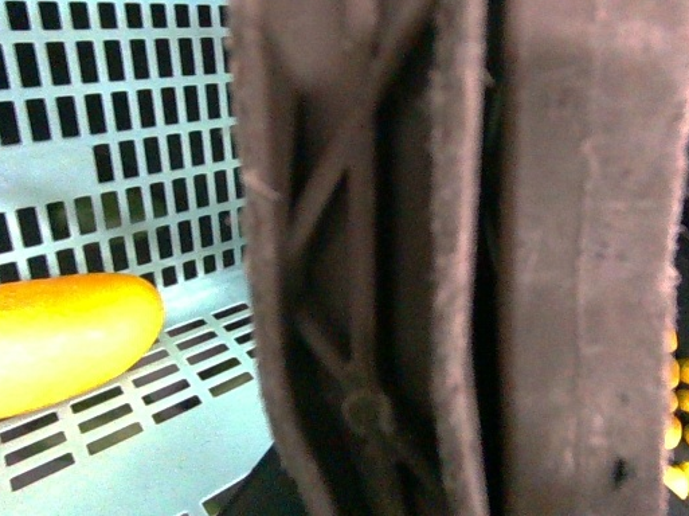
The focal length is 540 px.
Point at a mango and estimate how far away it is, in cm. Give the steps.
Position in the image: (42, 344)
Edge pixels: (40, 280), (58, 402)
Apparent span = sqrt((58 - 40)^2 + (402 - 280)^2) = 123 px
Actual span ≈ 5.6 cm
Depth = focal length * actual span / apparent span = 540 * 5.6 / 123 = 24.6 cm
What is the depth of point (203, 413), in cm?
25.7
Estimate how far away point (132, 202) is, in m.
0.291
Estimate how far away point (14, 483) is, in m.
0.218
